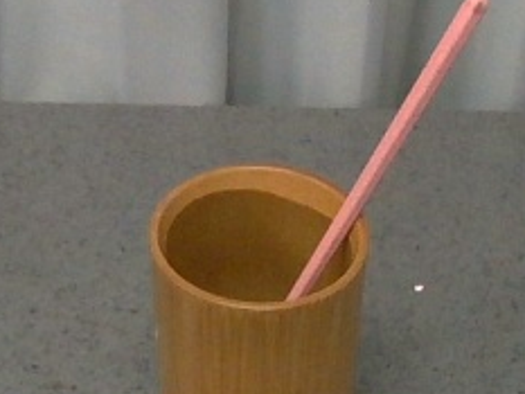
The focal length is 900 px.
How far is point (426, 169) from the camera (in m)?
0.587
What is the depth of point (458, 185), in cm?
57.3
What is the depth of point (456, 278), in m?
0.499
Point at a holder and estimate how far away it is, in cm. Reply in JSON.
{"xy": [260, 345], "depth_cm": 31.5}
